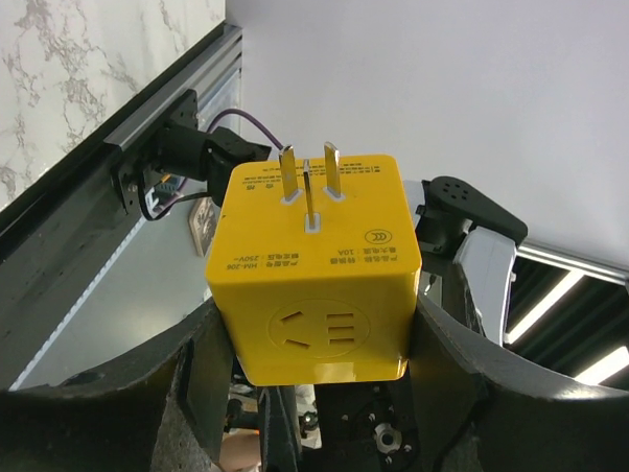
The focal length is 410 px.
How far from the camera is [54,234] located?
0.377 m

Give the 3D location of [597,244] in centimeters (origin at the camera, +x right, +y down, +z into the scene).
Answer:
(60.0, 1.9, 84.3)

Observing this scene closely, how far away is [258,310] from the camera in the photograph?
11.6 cm

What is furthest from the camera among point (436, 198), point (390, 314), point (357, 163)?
point (436, 198)

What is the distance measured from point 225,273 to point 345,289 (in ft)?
0.106

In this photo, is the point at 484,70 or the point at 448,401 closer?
the point at 448,401

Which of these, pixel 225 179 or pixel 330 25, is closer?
pixel 225 179

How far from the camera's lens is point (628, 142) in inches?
26.87

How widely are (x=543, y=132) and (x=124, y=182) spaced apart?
2.214ft

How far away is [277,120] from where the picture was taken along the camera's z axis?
2.705 ft

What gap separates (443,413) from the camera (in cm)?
8.3

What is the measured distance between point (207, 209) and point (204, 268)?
0.171 m

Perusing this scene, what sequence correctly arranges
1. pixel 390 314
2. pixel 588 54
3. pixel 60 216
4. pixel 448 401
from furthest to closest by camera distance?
pixel 588 54 → pixel 60 216 → pixel 390 314 → pixel 448 401

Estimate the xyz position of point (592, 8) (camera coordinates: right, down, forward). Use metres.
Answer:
(0.398, -0.325, 0.571)

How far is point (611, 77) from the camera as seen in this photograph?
0.623 meters

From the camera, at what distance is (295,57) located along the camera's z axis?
2.393ft

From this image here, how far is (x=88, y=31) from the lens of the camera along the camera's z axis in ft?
1.159

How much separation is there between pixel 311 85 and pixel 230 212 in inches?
26.93

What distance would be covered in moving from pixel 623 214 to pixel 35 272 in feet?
3.126

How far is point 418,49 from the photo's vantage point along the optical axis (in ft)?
2.190

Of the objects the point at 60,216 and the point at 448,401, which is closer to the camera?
the point at 448,401

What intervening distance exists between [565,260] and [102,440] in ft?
3.282

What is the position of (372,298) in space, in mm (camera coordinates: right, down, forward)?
(16, 17, 112)
